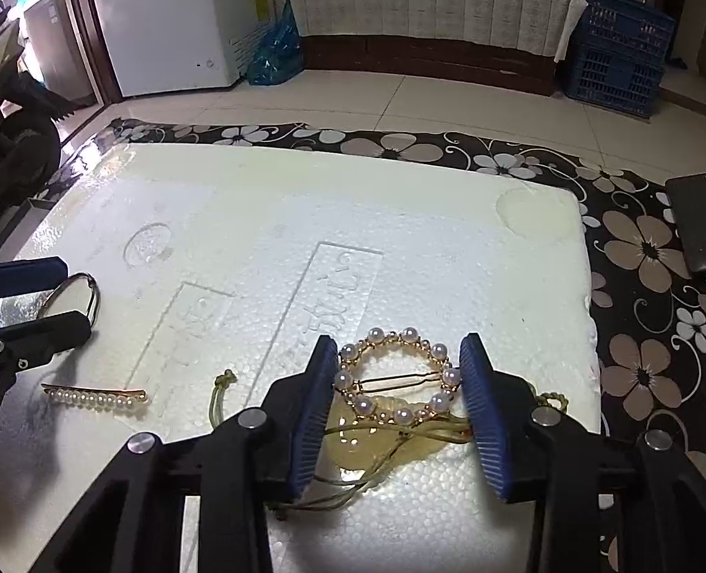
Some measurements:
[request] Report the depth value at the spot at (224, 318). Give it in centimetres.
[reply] 14.6
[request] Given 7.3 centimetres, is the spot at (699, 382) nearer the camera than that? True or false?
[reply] False
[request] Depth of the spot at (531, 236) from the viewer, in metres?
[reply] 0.157
